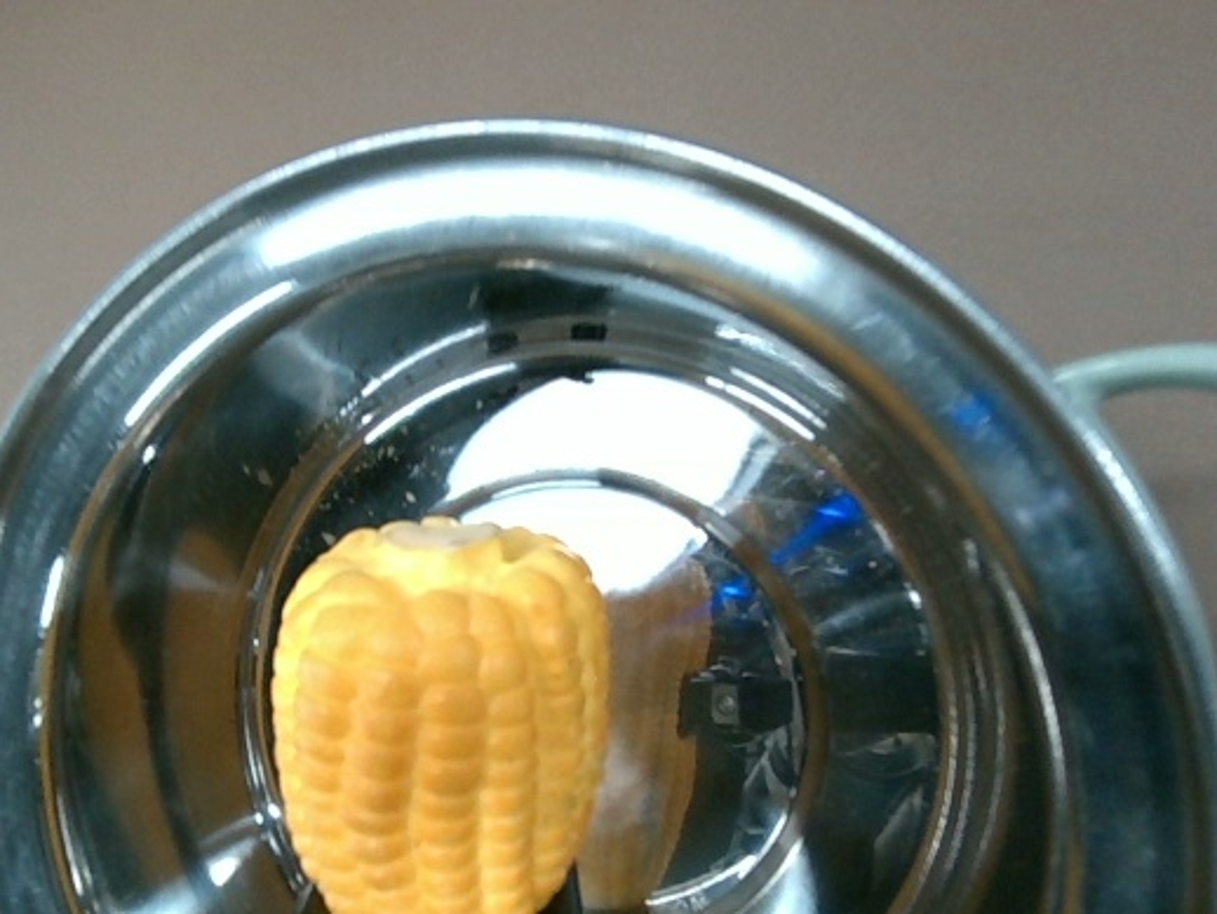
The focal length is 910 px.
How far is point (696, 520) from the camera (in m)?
0.23
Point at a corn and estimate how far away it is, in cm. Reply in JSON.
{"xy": [442, 644], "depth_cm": 11.4}
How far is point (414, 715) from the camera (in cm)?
11.3
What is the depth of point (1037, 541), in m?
0.13
